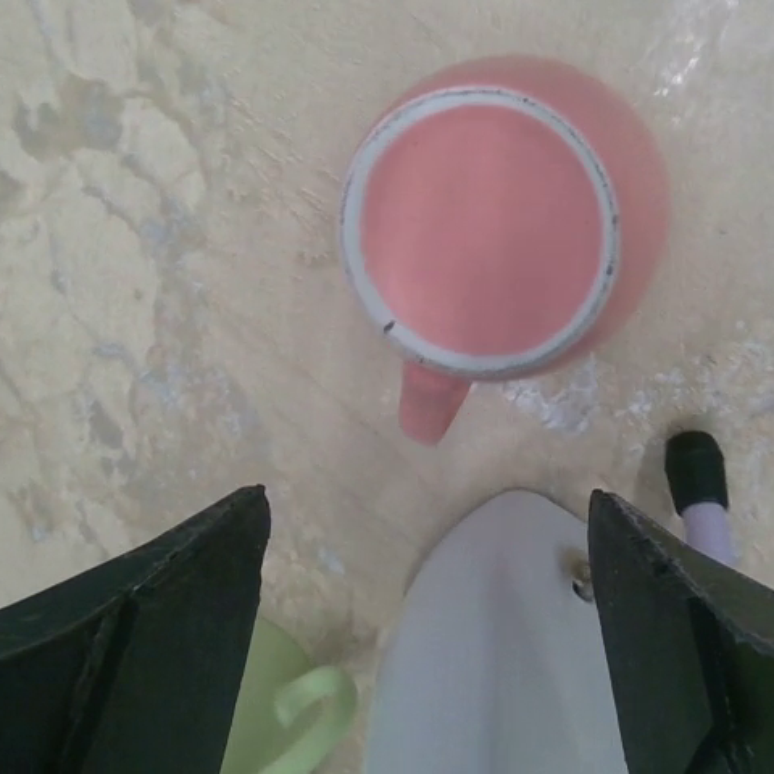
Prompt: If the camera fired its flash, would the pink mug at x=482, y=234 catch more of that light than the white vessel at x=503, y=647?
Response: yes

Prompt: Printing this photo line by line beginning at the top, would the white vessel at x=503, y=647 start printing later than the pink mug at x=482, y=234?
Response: yes

